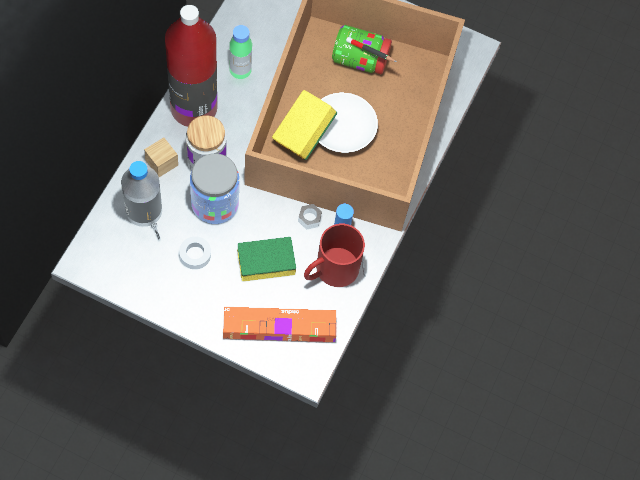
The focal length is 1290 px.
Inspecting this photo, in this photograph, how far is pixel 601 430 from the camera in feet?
9.406

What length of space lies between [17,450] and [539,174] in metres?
1.371

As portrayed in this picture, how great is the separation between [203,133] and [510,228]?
3.384 feet

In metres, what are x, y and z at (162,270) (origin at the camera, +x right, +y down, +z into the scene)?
(-0.279, 0.054, 2.293)

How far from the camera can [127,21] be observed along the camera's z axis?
2663 millimetres

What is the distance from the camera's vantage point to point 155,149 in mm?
2342

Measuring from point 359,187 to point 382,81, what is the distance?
31.6 centimetres

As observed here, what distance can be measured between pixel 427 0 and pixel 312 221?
1176mm

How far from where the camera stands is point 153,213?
229.1 cm

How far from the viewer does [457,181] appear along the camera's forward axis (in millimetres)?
3101

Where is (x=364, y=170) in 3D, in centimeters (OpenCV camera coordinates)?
(8.2, -12.9, 239.8)

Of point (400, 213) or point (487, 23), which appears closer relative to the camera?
point (400, 213)

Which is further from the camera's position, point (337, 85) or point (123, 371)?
point (123, 371)

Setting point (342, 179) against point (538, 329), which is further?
point (538, 329)

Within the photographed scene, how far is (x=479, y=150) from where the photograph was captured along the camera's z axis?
3.140m

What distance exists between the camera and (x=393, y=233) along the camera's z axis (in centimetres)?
235.2

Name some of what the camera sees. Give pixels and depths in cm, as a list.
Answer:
- bottle [240,53]: 238.4 cm
- pen [369,49]: 239.1 cm

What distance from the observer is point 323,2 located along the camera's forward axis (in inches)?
97.55
